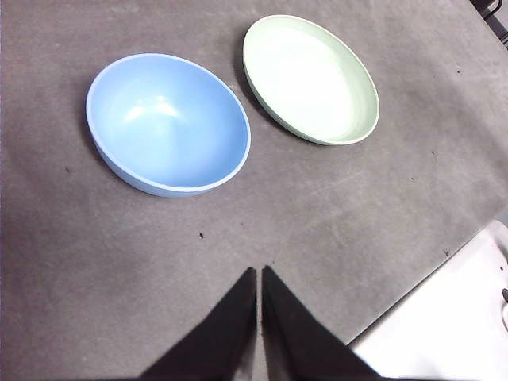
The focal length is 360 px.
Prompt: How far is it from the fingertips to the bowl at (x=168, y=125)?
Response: roughly 11 in

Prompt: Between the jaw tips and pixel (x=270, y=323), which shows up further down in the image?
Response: pixel (x=270, y=323)

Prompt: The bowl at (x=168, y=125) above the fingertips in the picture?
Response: yes

